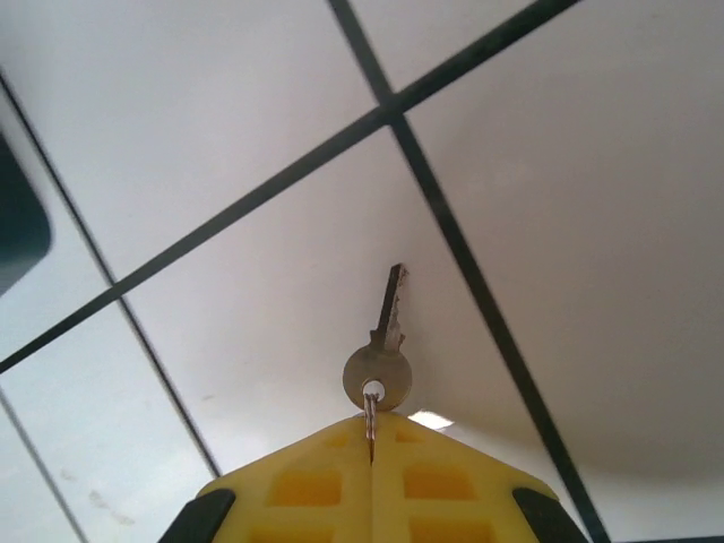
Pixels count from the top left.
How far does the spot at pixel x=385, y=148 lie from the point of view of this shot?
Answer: 8.8 centimetres or so.
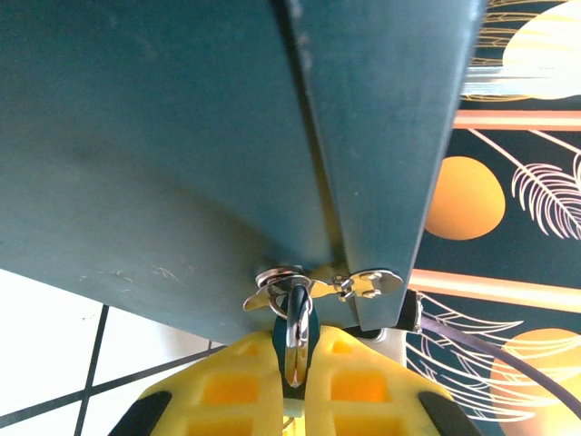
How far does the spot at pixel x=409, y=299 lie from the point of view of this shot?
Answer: 21.3 centimetres or so.
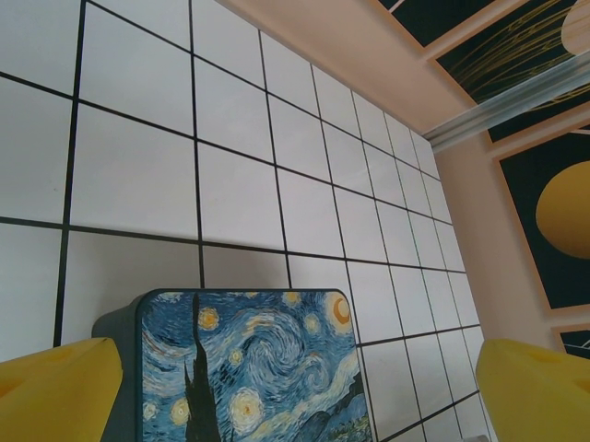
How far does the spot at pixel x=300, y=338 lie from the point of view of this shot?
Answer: 24.6 centimetres or so.
